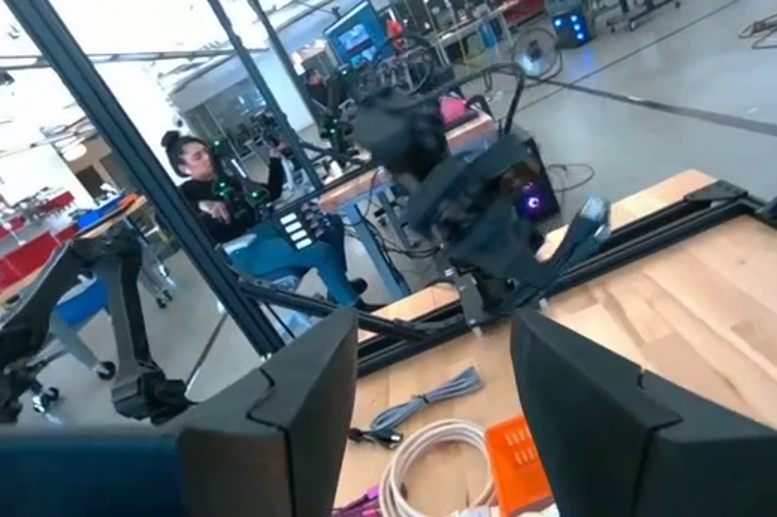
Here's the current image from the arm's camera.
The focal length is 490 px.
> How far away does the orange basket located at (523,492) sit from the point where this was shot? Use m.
0.411 m
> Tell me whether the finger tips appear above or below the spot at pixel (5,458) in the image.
above
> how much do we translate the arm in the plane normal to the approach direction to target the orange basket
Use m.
0.099 m to the right, then 0.285 m down
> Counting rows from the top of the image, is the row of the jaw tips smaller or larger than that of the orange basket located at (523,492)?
smaller
